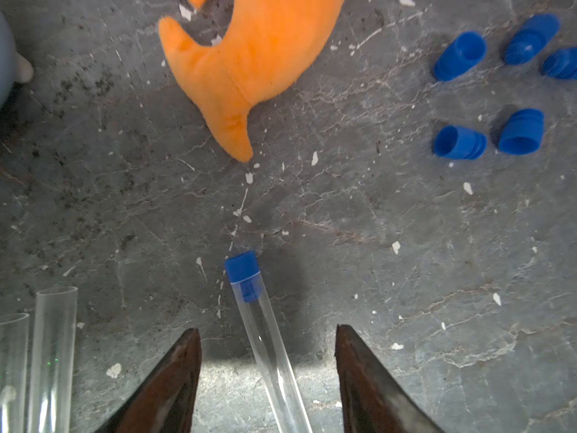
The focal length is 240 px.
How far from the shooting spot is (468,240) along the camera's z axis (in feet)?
0.46

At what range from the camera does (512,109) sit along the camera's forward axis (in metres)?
0.15

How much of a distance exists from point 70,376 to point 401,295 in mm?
173

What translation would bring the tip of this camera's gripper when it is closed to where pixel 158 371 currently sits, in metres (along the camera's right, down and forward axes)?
(-0.029, -0.005, -0.028)

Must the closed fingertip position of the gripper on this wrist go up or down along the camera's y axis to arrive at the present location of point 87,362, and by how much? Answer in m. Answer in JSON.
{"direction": "down", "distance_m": 0.022}

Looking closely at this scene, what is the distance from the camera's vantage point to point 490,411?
0.14 meters

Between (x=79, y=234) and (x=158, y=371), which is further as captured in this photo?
(x=79, y=234)

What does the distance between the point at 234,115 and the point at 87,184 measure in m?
0.09

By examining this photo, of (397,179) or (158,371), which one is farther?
(397,179)

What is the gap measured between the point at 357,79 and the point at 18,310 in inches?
8.35

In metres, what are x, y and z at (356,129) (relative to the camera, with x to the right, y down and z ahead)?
(0.037, -0.045, 0.136)

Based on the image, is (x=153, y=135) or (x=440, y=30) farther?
(x=440, y=30)

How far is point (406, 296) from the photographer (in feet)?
0.45

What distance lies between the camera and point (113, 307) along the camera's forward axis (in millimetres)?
118

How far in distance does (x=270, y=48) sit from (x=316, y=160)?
0.181ft

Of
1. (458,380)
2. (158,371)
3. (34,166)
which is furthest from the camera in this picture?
(458,380)

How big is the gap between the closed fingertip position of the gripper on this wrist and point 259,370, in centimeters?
3.9

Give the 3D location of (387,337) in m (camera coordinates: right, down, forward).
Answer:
(0.051, 0.059, 0.134)

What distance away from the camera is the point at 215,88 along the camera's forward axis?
0.351 feet

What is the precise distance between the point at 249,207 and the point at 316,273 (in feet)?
0.16

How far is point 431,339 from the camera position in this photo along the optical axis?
0.449ft

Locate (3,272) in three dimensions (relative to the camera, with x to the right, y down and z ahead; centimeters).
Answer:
(-14.6, 2.7, 11.2)

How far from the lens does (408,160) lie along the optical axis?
5.47 inches

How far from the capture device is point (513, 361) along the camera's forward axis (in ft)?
0.46

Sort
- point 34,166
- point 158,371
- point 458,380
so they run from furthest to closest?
point 458,380 → point 34,166 → point 158,371

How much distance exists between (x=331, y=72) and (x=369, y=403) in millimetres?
140

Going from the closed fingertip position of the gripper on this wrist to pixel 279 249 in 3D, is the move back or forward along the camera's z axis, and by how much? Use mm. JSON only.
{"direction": "forward", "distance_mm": 32}
